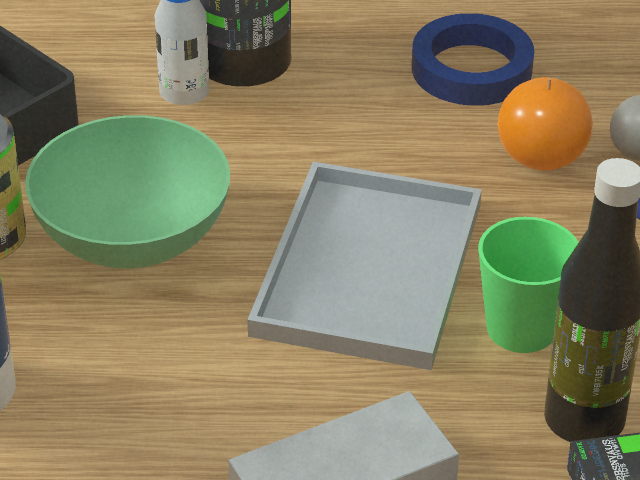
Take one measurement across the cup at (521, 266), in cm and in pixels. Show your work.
Real size ≈ 10.2 cm
Opposite edges: (501, 346), (535, 217)
Size in pixels = √((535 - 501)² + (346 - 217)²) = 133 px
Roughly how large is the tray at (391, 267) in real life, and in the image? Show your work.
Real size ≈ 14.6 cm
Opposite edges: (278, 247), (457, 280)
Size in pixels = √((457 - 278)² + (280 - 247)²) = 182 px
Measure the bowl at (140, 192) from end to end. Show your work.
Real size ≈ 16.0 cm
Opposite edges: (26, 192), (227, 192)
Size in pixels = 227 - 26 = 201 px
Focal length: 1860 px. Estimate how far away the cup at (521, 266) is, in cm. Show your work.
Distance from the camera = focal length × real size / size in pixels = 1860 × 10.2 / 133 = 142.6 cm
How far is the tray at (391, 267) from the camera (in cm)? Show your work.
Distance from the camera = focal length × real size / size in pixels = 1860 × 14.6 / 182 = 149.2 cm
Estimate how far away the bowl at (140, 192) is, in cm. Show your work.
Distance from the camera = focal length × real size / size in pixels = 1860 × 16.0 / 201 = 148.1 cm
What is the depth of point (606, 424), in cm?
133.8
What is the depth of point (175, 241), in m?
1.437
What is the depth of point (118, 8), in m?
1.769
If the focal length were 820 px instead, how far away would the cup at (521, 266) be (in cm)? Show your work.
Distance from the camera = focal length × real size / size in pixels = 820 × 10.2 / 133 = 62.9 cm
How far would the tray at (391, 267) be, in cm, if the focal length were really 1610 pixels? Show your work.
Distance from the camera = focal length × real size / size in pixels = 1610 × 14.6 / 182 = 129.2 cm
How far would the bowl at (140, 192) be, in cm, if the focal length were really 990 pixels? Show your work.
Distance from the camera = focal length × real size / size in pixels = 990 × 16.0 / 201 = 78.8 cm
